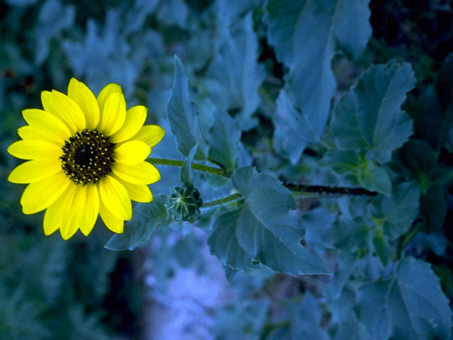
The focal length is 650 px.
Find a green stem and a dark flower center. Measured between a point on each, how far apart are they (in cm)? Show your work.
Green stem: at (289, 185), depth ≈ 31.0 cm
Dark flower center: at (87, 156), depth ≈ 29.2 cm
Difference across the image ≈ 9.4 cm
Depth difference = 31.0 - 29.2 = 1.8 cm
Total distance = √(difference across the image² + depth difference²) = √(9.4² + 1.8²) = 9.6 cm
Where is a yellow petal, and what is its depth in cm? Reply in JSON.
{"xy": [35, 171], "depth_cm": 28.8}
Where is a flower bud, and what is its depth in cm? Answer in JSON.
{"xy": [184, 203], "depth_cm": 27.6}
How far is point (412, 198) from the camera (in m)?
0.337
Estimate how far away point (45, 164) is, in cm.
29.1
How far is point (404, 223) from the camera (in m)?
0.333
